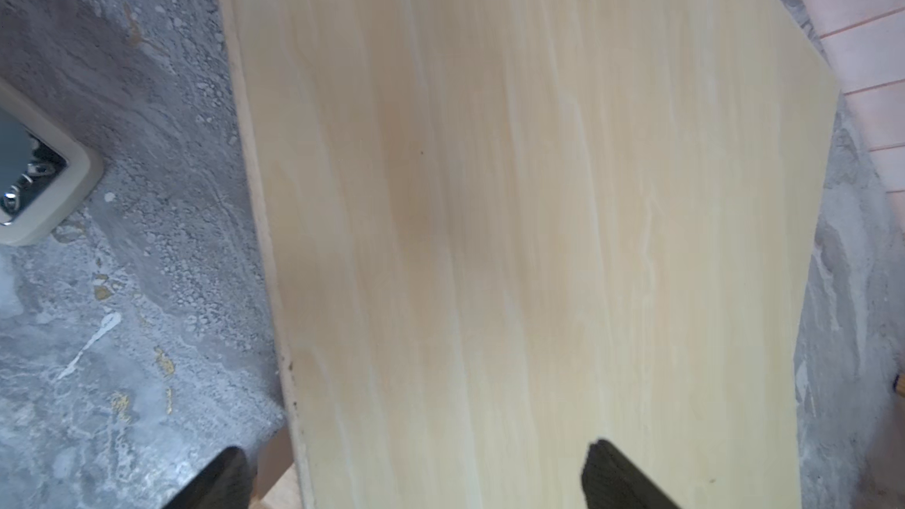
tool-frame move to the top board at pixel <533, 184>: 4.5 cm to the right / 3.7 cm up / 8.2 cm forward
